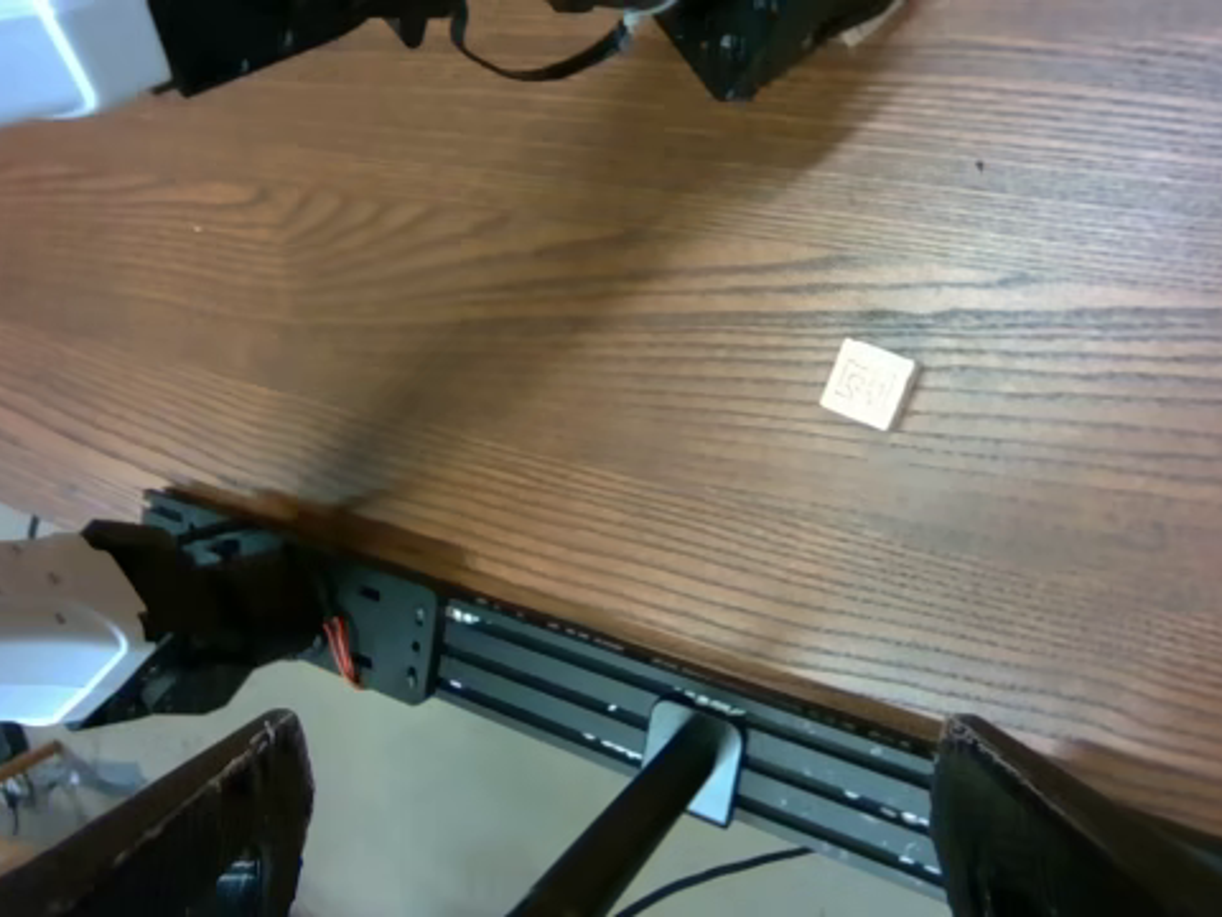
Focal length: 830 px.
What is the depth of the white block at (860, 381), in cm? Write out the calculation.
True span ~ 3.1 cm
Edge pixels: (834, 371), (905, 398)
Span in pixels = sqrt((905 - 834)**2 + (398 - 371)**2) = 76 px
Distance from the camera = focal length * true span / span in pixels = 830 * 3.1 / 76 = 33.9 cm
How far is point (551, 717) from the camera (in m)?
0.430
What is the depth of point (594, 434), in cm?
42.8
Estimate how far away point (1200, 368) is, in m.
0.315
